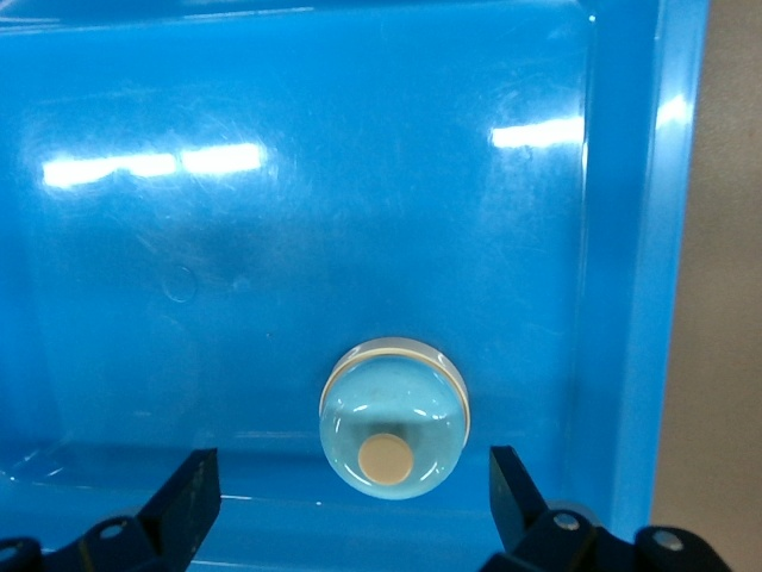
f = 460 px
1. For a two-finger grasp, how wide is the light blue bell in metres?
0.060
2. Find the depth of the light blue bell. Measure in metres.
0.169
